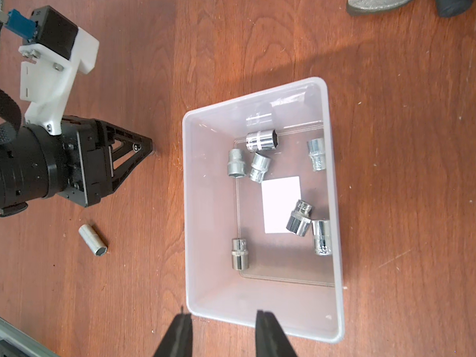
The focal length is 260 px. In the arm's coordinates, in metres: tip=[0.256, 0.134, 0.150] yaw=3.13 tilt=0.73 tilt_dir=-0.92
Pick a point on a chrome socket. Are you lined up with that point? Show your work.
Chrome socket: at (299, 222)
Spot straight below the gripper: (309, 260)
Gap right in the image ≈ -0.004 m
Gap up in the image ≈ 0.030 m
Image right, in the arm's axes = (cos(yaw), sin(yaw)) = (cos(3.13), sin(3.13)) = (-1.000, 0.012)
Image up, in the arm's axes = (-sin(yaw), cos(yaw)) = (-0.012, -1.000)
Move = gap right × image right + gap up × image up = -0.004 × (-1.000, 0.012) + 0.030 × (-0.012, -1.000) = (0.004, -0.030) m
New position = tip + move = (0.256, 0.134) + (0.004, -0.030) = (0.260, 0.104) m
Length of the move = √(0.004² + (-0.030)²) = 0.030 m
Lined up (within 0.02 m)? 0.030 ≥ 0.02, so no
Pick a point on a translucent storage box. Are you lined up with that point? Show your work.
Translucent storage box: at (288, 284)
Spot straight below the gripper: (309, 260)
Gap right in the image ≈ -0.018 m
Gap up in the image ≈ -0.020 m
Image right, in the arm's axes = (cos(yaw), sin(yaw)) = (cos(3.13), sin(3.13)) = (-1.000, 0.012)
Image up, in the arm's axes = (-sin(yaw), cos(yaw)) = (-0.012, -1.000)
Move = gap right × image right + gap up × image up = -0.018 × (-1.000, 0.012) + (-0.020) × (-0.012, -1.000) = (0.018, 0.020) m
New position = tip + move = (0.256, 0.134) + (0.018, 0.020) = (0.274, 0.154) m
Length of the move = √(0.018² + 0.020²) = 0.027 m
Lined up (within 0.02 m)? 0.027 ≥ 0.02, so no
